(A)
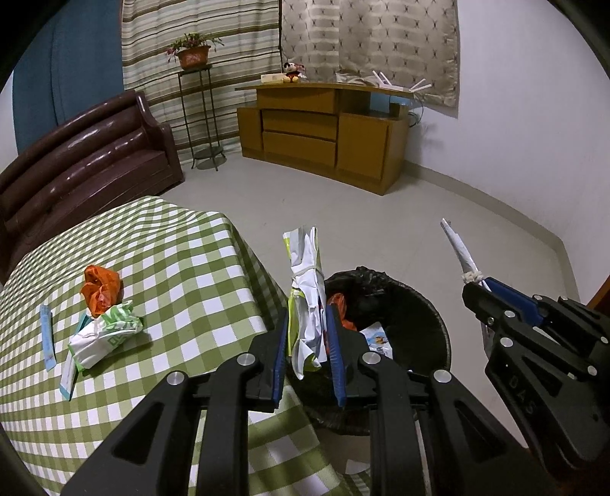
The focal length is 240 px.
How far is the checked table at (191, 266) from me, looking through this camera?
Close to 7.1 inches.
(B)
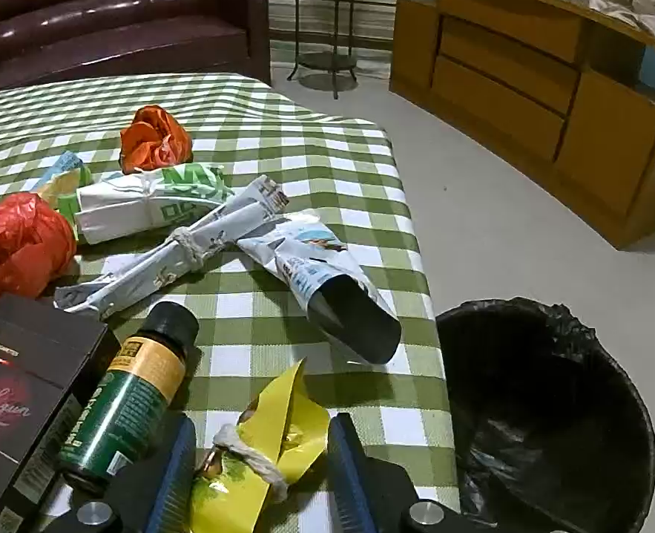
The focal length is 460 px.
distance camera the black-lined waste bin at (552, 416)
12.8 inches or so.
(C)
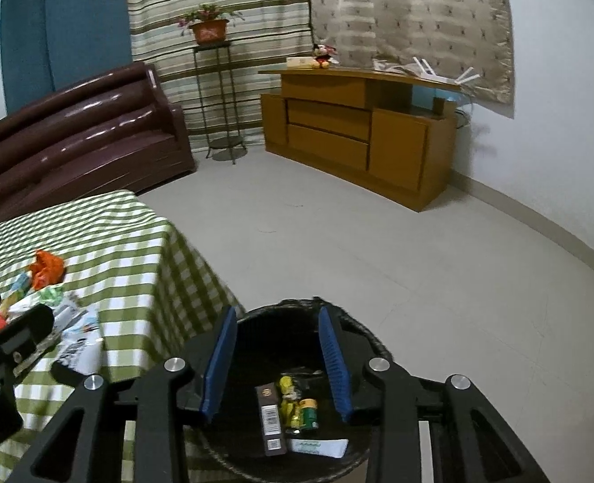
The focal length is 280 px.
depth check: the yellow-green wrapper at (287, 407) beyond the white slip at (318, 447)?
yes
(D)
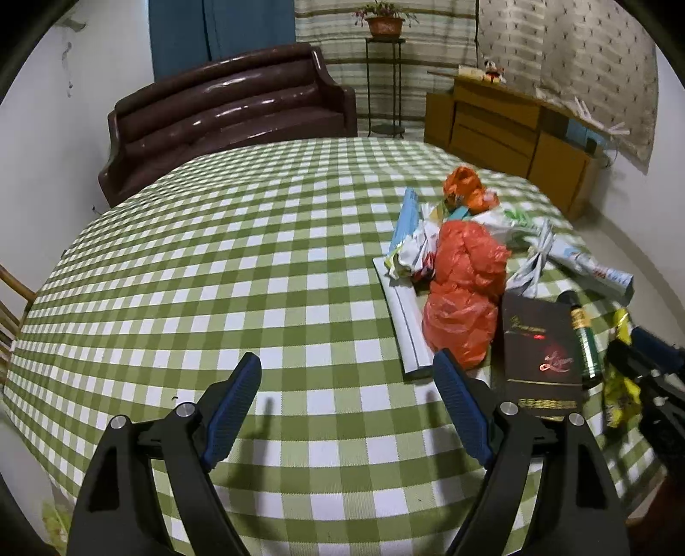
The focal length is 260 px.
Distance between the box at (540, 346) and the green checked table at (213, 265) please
approx 8.6 inches
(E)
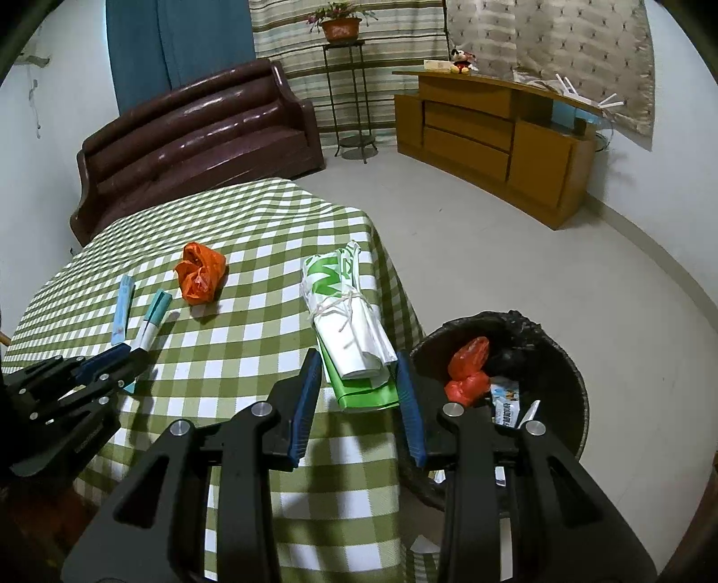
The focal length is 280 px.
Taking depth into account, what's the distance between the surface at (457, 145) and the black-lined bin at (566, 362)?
Around 57.7 inches.
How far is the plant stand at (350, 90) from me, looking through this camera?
It's about 62.4 inches away.
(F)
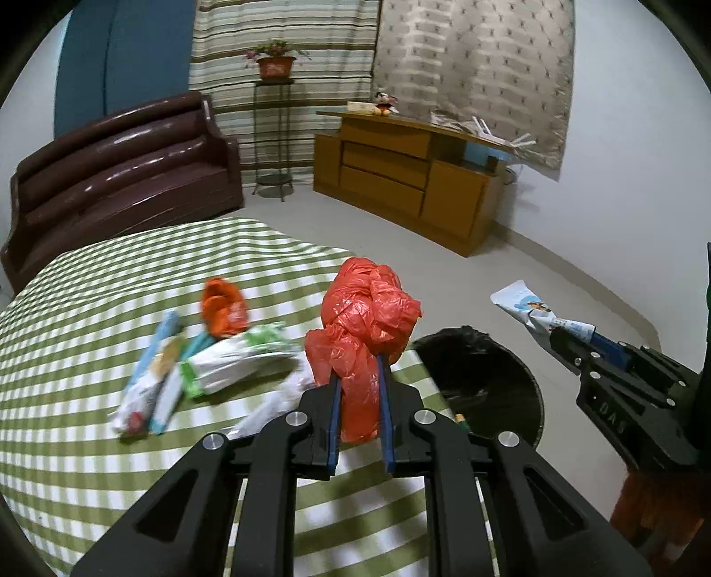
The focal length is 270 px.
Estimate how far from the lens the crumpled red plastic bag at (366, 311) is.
Around 4.5 inches.
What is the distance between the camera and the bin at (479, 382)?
The camera is 14.2 inches from the bin at (479, 382).
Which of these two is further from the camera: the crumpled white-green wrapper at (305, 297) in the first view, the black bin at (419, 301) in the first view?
The black bin is further away.
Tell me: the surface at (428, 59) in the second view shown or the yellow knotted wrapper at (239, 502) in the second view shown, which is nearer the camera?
Closer: the yellow knotted wrapper at (239, 502) in the second view shown
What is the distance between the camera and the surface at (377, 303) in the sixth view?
It's roughly 4.7 inches from the lens.
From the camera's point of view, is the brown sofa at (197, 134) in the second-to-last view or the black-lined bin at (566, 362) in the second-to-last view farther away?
The brown sofa is farther.
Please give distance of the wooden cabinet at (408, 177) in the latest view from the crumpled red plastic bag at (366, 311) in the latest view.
Around 56.6 inches.
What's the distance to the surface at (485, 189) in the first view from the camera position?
I'd estimate 48.0 inches.
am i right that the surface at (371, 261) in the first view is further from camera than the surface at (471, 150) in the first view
no
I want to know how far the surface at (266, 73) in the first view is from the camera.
About 61.9 inches.
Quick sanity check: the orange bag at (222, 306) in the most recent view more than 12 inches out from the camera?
no
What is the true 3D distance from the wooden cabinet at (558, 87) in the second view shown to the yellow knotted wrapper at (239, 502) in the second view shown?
Roughly 58.2 inches.
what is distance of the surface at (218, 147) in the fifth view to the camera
Roughly 60.4 inches from the viewpoint.
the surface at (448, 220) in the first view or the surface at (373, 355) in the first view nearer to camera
The surface at (373, 355) in the first view is in front.
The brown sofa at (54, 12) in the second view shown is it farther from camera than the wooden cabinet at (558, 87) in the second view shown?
yes
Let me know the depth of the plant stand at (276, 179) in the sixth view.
72.3 inches or so.
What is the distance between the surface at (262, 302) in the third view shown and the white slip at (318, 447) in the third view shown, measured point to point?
Looks like 27.1 inches.
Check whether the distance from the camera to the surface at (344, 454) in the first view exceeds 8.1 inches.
yes
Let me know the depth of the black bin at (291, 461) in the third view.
Its depth is about 8.6 inches.
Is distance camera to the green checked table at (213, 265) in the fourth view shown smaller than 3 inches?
no
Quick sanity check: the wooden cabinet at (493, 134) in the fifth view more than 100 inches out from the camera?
no
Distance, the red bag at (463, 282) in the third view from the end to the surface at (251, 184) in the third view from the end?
That's roughly 10.1 inches.
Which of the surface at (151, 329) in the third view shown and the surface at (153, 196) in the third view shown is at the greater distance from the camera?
I think the surface at (153, 196) in the third view shown.
